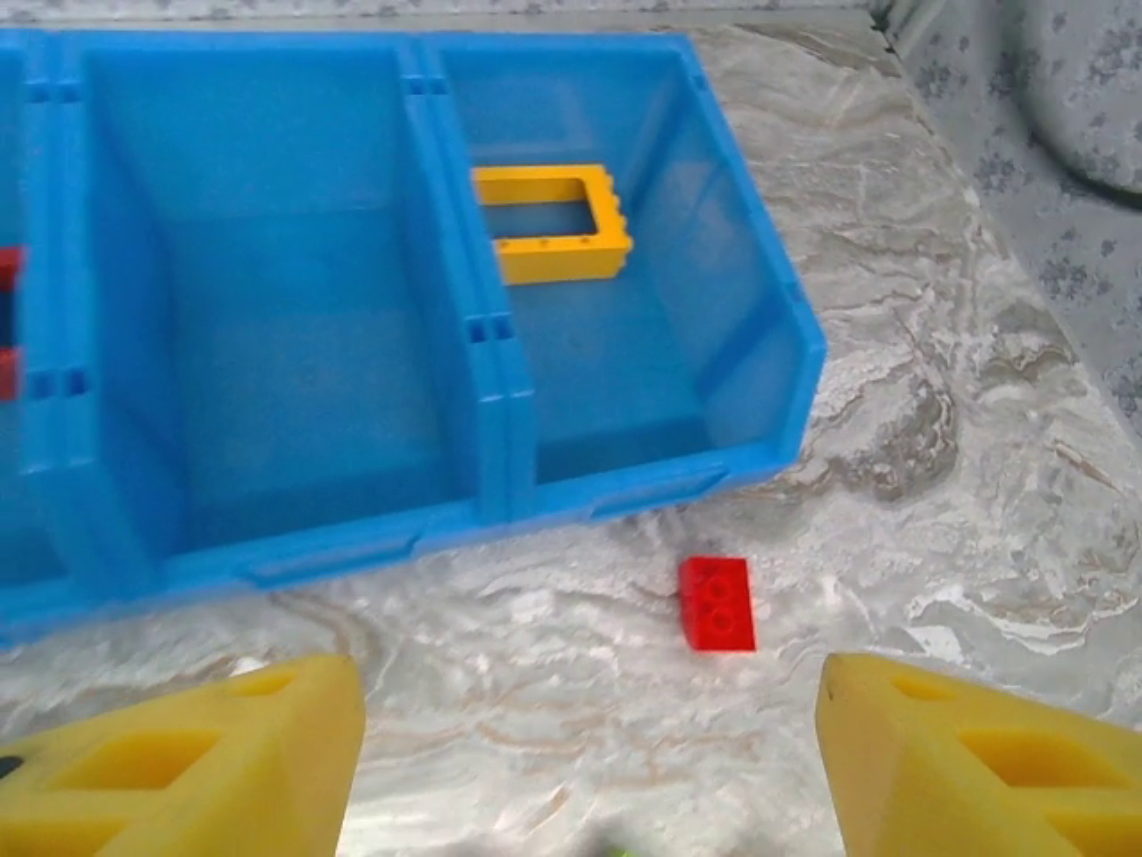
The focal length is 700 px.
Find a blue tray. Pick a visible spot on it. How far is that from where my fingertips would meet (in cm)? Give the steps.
Where the fingertips would meet: pixel (589, 693), depth ≈ 9.3 cm
Blue tray: pixel (291, 382), depth ≈ 36.9 cm
Forward = object depth - fingertip depth = 36.9 - 9.3 = 27.6 cm
Right of the fingertips ≈ -15.3 cm
Down from the fingertips ≈ -6.0 cm
Straight-line distance = √(forward² + right² + down²) = √(27.6² + (-15.3)² + (-6.0)²) = 32.1 cm
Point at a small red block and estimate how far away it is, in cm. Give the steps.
Location: (711, 581)
Opposite edges: (711, 557), (720, 649)
Size in pixels = √((720 - 711)² + (649 - 557)²) = 92 px
True size ≈ 4.6 cm
Depth = focal length × true size / size in pixels = 700 × 4.6 / 92 = 35.0 cm
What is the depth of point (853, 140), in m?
0.56
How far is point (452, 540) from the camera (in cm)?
31.4
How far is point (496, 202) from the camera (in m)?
0.44
